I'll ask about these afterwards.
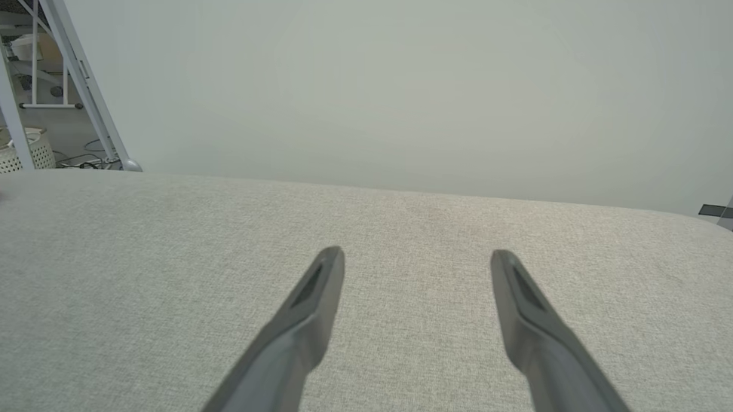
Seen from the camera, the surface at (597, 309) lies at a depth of 27.5 centimeters.
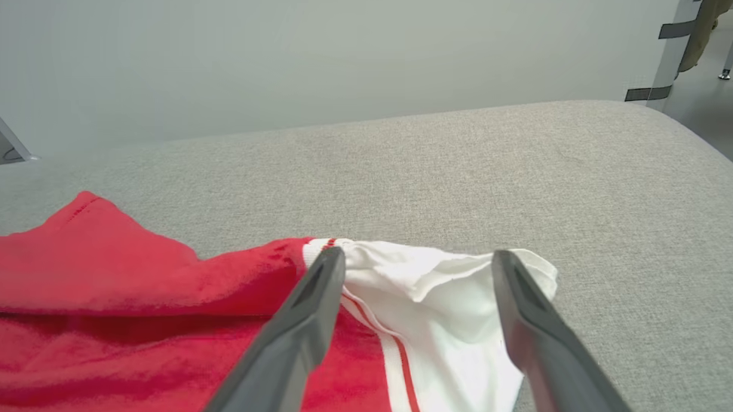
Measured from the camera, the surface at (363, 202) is 29.1 centimeters away.
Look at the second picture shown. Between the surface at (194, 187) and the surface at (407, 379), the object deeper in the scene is the surface at (194, 187).
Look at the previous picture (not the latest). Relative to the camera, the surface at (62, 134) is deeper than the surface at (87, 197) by 134.3 centimeters.
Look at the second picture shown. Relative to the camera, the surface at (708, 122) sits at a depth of 106.5 centimeters.
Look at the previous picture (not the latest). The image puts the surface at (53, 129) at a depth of 189.9 centimeters.
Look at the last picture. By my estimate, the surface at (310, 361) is 8.1 centimeters from the camera.
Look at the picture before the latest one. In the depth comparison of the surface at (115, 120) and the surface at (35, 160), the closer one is the surface at (115, 120).
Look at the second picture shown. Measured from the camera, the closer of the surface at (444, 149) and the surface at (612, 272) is the surface at (612, 272).
